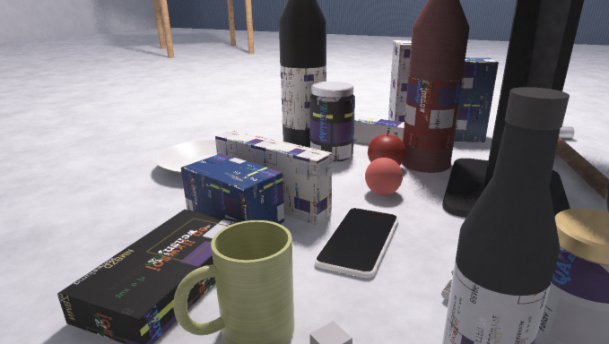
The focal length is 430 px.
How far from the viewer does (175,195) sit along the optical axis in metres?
0.655

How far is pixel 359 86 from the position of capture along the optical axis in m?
1.408

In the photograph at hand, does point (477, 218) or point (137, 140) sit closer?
point (477, 218)

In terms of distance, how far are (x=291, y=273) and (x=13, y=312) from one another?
0.912 feet

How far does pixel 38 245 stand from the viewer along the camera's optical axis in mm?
530

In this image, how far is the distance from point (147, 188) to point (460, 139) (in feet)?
1.993

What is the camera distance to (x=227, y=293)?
0.342 meters

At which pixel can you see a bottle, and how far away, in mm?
[435,79], 664 mm

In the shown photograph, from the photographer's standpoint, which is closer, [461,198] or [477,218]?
[477,218]

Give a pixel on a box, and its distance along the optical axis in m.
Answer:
(144, 281), 0.400 m

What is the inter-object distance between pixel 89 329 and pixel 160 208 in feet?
0.803

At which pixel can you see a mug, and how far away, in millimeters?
[247,288], 333 millimeters

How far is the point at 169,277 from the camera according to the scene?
406 millimetres

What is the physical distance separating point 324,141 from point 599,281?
528mm

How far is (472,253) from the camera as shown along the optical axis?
10.16 inches

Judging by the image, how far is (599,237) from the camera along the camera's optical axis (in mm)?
275

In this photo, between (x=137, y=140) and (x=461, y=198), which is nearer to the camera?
(x=461, y=198)

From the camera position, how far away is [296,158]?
1.791ft

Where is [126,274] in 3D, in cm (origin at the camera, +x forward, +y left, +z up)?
(41.1, 16.9, -9.8)

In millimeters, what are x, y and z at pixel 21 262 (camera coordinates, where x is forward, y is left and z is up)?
(499, 319, -102)
